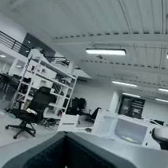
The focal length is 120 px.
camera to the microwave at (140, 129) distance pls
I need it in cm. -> 101.0 cm
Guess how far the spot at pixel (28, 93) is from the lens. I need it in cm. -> 300.7 cm
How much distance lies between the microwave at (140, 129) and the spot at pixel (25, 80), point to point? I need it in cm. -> 335.1 cm
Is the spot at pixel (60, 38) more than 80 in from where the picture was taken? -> yes
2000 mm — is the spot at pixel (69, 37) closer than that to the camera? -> no
